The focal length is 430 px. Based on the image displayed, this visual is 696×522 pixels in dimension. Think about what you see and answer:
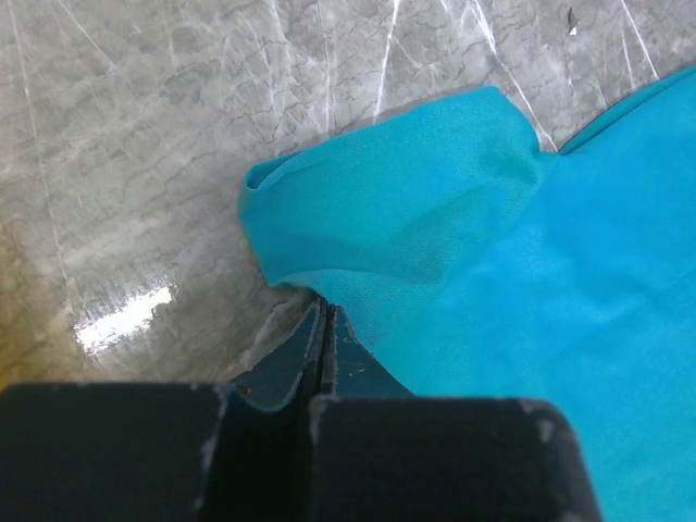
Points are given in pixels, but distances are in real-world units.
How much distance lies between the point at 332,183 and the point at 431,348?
0.10 meters

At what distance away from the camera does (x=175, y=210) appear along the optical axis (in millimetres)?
176

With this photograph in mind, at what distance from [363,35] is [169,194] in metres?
0.12

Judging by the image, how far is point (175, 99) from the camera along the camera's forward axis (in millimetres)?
177

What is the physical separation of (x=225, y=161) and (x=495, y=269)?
144mm

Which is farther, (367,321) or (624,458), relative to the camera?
(624,458)

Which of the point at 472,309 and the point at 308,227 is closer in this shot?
the point at 308,227

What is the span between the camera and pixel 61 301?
163 mm

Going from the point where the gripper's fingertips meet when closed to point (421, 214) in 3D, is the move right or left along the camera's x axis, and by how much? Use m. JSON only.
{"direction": "right", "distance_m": 0.043}

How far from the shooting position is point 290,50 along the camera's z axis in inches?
7.57

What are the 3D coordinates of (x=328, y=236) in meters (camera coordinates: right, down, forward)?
(-0.008, -0.013, 0.196)

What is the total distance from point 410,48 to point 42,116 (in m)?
0.17

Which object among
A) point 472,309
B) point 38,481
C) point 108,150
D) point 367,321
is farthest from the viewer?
point 472,309

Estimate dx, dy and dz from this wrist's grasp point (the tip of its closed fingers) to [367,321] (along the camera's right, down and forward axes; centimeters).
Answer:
(1.5, 0.9, 4.8)

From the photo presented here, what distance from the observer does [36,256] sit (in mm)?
161

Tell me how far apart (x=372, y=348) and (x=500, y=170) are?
11.3 cm

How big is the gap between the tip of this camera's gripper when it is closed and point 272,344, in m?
0.05

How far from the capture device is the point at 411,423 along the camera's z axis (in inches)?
1.26

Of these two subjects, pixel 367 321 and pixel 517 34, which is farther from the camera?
pixel 517 34

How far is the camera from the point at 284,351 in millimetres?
99

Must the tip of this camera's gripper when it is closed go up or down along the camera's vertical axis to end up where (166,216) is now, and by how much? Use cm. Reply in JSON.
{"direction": "up", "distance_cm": 3.7}

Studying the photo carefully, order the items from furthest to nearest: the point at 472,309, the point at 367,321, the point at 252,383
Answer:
the point at 472,309 > the point at 367,321 > the point at 252,383

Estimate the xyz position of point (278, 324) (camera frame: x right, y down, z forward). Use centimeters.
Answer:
(-3.0, 2.7, 18.9)

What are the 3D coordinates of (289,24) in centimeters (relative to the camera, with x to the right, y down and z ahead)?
(-2.6, -10.9, 19.2)

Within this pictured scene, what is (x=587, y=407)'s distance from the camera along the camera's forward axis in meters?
0.24

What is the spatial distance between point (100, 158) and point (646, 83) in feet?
1.01

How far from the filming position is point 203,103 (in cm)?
18.0
